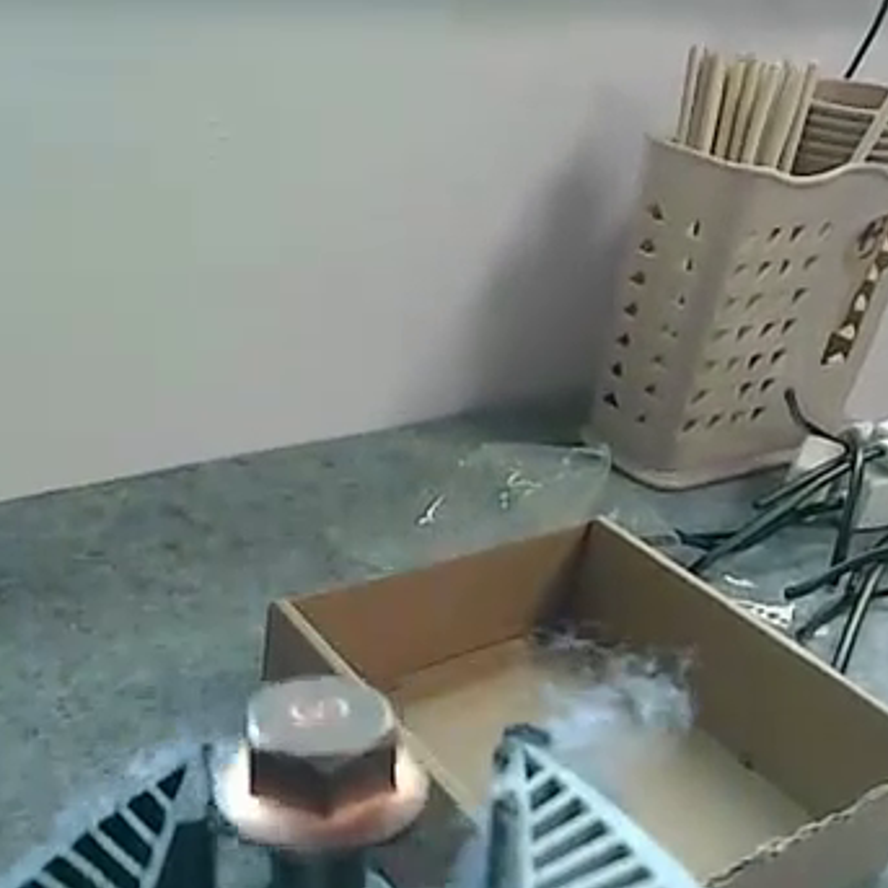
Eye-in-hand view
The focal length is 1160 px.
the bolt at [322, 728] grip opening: 14 millimeters.
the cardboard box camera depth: 402 millimeters.
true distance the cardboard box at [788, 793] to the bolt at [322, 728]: 338 millimeters.
